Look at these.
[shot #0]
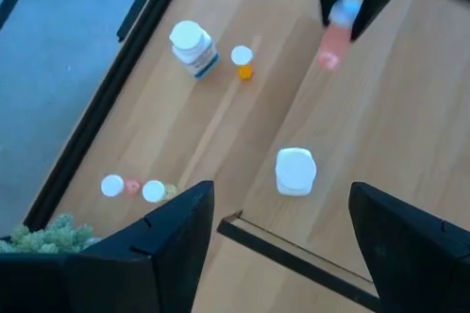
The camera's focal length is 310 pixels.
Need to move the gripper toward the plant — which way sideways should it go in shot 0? left
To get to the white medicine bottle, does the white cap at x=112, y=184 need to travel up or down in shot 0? up
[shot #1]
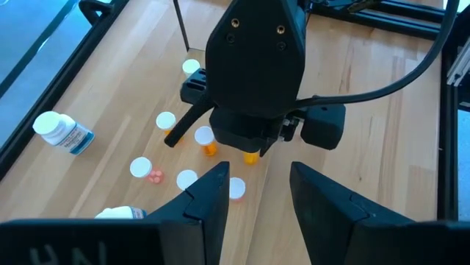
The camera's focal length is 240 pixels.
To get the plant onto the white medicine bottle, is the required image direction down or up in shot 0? up
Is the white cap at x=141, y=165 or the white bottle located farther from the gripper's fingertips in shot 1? the white bottle
